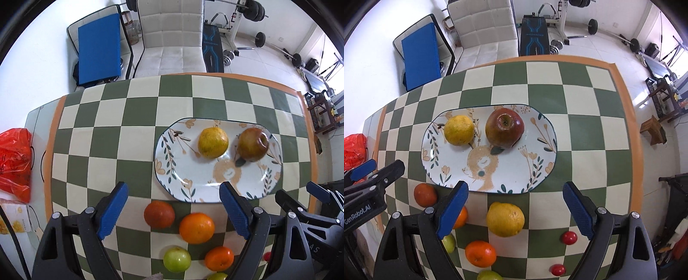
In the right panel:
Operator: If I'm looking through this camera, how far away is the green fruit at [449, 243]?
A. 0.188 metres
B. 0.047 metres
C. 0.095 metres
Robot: A
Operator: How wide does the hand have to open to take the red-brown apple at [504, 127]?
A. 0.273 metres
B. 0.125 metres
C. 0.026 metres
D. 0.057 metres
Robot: D
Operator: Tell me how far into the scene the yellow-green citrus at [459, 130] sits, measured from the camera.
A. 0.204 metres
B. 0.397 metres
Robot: A
